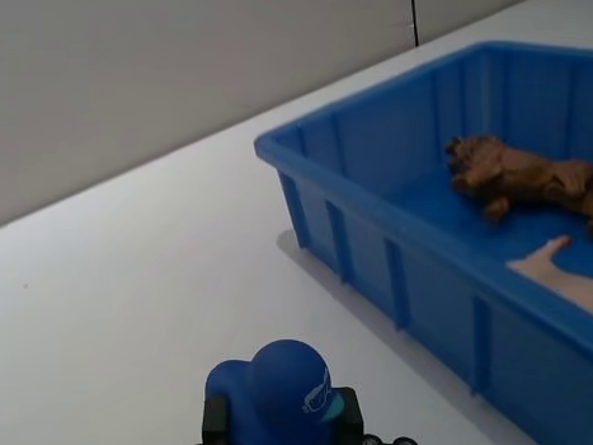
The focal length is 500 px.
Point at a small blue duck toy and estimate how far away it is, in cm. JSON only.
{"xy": [283, 399], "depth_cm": 14.8}
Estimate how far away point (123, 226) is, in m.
0.388
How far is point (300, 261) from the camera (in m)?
0.299
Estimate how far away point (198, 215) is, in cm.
37.5
